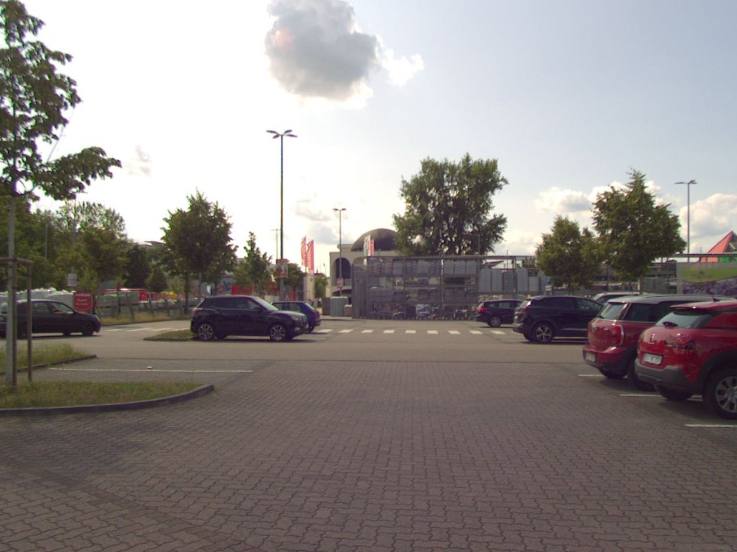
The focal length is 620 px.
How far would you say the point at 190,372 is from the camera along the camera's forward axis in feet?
42.9

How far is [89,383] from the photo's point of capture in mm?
11163

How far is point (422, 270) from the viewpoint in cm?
4751

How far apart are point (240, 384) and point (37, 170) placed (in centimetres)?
465

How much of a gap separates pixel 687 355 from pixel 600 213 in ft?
56.5

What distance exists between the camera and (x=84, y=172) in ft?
29.1

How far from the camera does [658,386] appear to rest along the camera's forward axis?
30.5 feet

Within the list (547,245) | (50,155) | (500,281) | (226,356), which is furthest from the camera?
(500,281)

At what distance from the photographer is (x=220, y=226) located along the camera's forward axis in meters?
25.0

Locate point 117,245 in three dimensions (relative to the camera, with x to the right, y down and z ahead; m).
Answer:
(-13.91, -1.63, 34.56)

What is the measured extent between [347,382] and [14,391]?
17.5ft

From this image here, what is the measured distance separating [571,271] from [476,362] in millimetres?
20891

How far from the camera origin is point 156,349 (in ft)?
59.3

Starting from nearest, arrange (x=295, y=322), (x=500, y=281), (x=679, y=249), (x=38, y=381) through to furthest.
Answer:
1. (x=38, y=381)
2. (x=295, y=322)
3. (x=679, y=249)
4. (x=500, y=281)

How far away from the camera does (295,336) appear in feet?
70.7

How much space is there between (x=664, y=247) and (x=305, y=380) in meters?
17.0

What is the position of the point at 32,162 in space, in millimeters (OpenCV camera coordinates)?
(-4883, -1611, 9034)

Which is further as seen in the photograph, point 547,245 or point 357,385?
point 547,245

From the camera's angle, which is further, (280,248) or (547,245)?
(280,248)

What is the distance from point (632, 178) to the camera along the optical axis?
24.2 m

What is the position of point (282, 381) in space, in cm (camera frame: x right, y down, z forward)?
(-158, 188, 1138)

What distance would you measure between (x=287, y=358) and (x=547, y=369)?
249 inches

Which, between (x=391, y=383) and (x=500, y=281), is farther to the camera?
(x=500, y=281)
